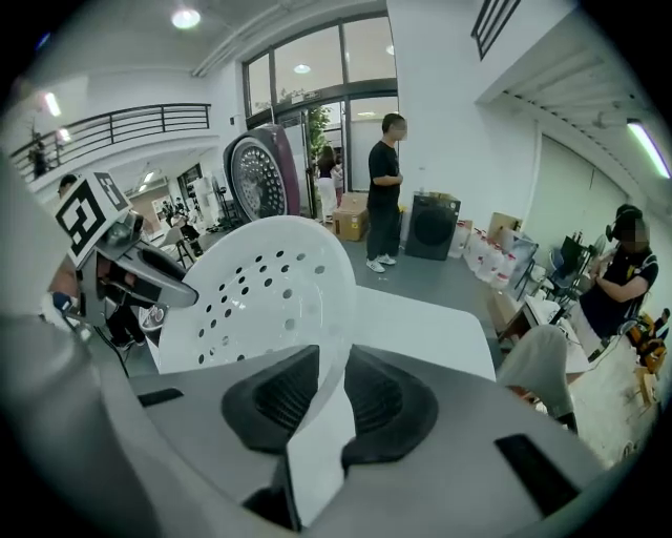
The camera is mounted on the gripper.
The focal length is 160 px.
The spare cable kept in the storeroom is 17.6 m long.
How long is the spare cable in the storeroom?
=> 17.6 m
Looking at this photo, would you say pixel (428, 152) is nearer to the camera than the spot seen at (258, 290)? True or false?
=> False.
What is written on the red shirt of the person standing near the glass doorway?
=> The shirt of the person standing near the doorway is black, not red, and no writing can be made out on it.
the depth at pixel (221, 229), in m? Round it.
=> 3.7 m.
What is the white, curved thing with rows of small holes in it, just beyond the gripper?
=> It looks like the perforated back of a white plastic chair.
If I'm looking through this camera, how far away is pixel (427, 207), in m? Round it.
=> 1.8 m.
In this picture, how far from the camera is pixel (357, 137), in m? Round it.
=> 2.4 m.
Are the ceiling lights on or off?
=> The ceiling lights are on.
